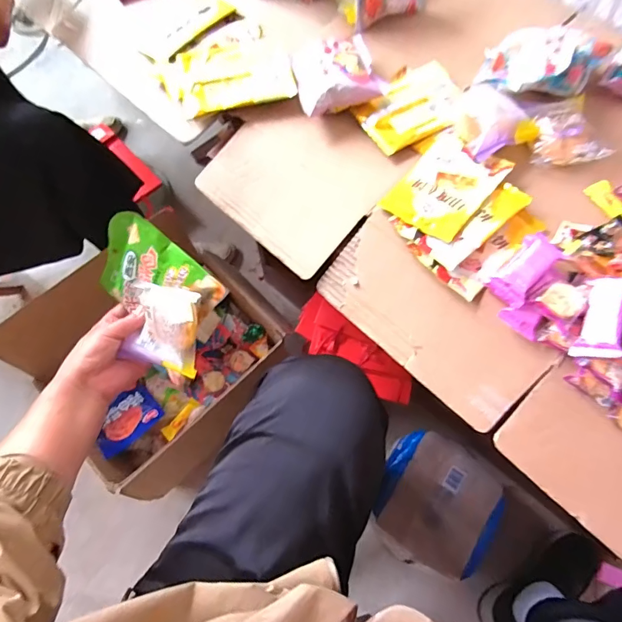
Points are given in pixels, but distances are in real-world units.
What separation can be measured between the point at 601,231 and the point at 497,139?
17.4 cm

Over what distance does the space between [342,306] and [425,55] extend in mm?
417

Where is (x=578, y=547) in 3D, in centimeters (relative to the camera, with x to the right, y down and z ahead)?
(53.8, 47.7, 83.9)

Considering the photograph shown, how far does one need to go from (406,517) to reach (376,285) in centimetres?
45.8

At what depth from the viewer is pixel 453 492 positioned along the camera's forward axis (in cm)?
73.8

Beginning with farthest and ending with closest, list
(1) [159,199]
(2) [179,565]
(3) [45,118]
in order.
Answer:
(1) [159,199]
(3) [45,118]
(2) [179,565]

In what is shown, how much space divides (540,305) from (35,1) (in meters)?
0.925

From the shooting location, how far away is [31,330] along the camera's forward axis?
652 mm

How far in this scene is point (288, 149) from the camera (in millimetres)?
576

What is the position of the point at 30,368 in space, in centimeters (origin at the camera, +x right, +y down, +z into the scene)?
(-45.0, 9.2, 66.9)

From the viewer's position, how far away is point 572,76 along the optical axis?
1.876 ft

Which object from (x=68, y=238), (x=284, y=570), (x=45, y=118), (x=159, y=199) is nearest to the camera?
(x=284, y=570)

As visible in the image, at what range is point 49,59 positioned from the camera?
1.233 meters

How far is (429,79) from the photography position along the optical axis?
0.595 metres

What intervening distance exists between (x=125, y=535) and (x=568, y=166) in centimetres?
101.8

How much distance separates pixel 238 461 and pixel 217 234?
74.3cm

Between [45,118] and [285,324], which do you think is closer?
[45,118]

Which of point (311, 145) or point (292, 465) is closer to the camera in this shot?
point (292, 465)

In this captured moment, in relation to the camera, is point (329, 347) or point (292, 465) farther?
point (329, 347)

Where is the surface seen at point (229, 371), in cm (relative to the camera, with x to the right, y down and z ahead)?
(-16.0, 12.0, 81.8)

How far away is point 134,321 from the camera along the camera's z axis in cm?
50.9

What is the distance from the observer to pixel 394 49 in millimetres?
626

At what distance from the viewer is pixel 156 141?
109.4cm
